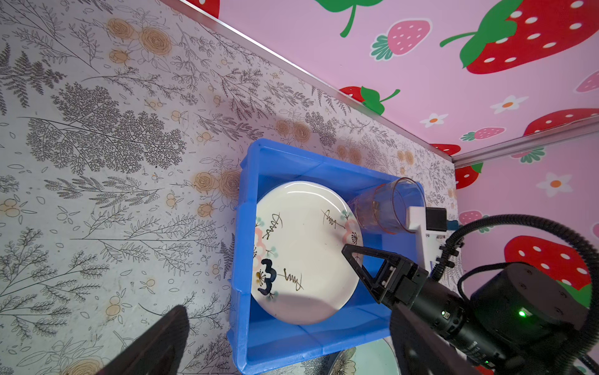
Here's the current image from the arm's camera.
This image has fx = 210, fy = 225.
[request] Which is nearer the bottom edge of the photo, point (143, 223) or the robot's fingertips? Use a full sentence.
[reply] The robot's fingertips are nearer the bottom of the photo than point (143, 223).
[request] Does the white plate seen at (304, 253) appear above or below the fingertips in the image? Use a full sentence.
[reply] In the image, the white plate seen at (304, 253) is above the fingertips.
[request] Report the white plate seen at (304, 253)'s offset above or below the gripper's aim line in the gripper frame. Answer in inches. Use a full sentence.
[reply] The up/down move of the end effector in its own frame that lines it up with the white plate seen at (304, 253) is 5.7 in down.
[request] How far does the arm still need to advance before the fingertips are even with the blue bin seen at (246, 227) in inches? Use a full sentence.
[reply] Measured along the approach axis, the fingertips are short of the blue bin by 5.3 in.
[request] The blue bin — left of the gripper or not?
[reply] Yes.
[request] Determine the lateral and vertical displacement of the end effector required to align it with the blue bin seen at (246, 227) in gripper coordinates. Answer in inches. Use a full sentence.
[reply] In the gripper's frame, pointing the fingers straight at the blue bin seen at (246, 227) calls for a shift of 1.8 in left and 1.8 in down.
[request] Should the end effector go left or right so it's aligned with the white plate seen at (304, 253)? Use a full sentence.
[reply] Compared with the jaws, the white plate is off to the right.
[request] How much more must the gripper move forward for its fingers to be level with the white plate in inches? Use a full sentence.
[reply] Counting only the direction the gripper points, the white plate is ahead of the jaw tips by 8.1 in.
